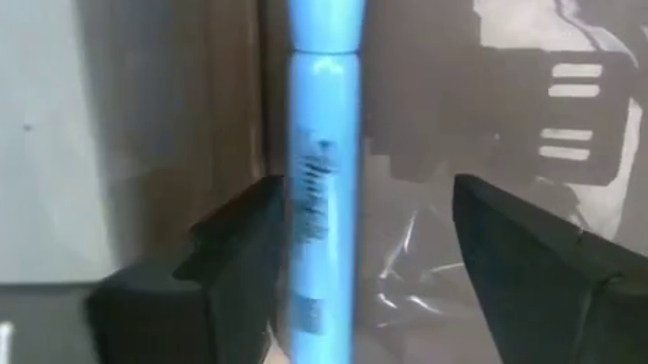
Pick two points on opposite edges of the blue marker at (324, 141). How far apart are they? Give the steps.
Real size: about 1.6 cm
Edges: (290, 141), (357, 141)
Apparent size = 357 - 290 = 67 px
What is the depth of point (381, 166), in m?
0.124
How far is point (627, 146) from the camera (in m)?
0.113
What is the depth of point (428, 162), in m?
0.122
